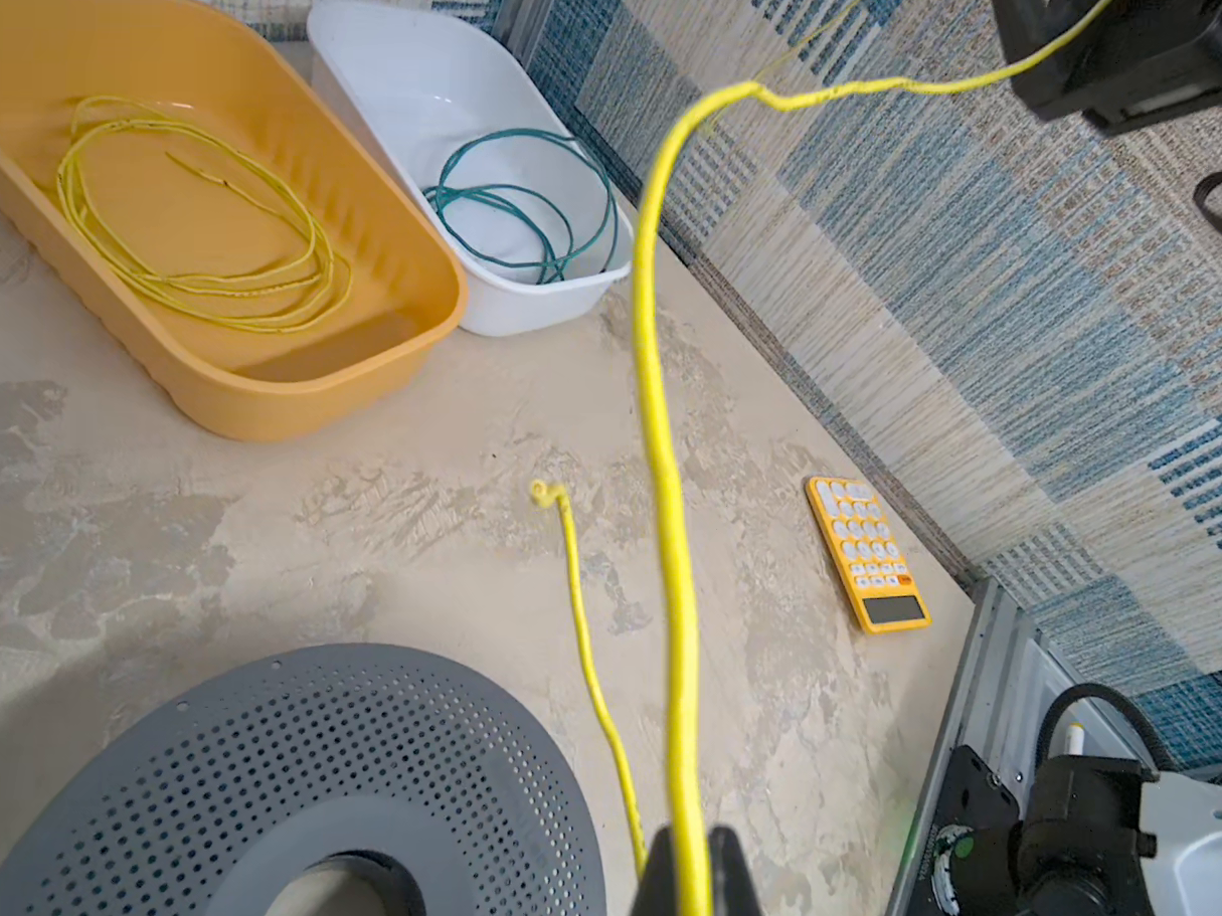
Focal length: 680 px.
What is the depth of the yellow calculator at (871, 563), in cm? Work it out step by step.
Real size ≈ 13.9 cm
Endpoints: (836, 477), (899, 631)
Size in pixels = √((899 - 836)² + (631 - 477)²) = 166 px
Depth = focal length · real size / size in pixels = 680 · 13.9 / 166 = 56.9 cm
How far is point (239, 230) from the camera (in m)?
0.412
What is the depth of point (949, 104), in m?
0.546
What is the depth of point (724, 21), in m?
0.609
